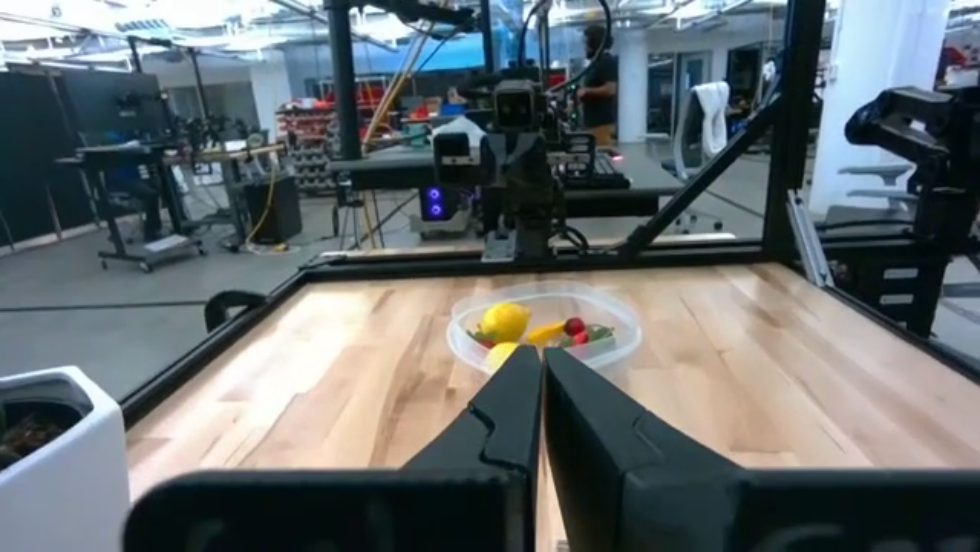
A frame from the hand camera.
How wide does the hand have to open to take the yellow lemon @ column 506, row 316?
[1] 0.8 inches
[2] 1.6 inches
2

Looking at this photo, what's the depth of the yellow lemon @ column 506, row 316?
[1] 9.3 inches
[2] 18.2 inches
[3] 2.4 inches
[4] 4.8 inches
2

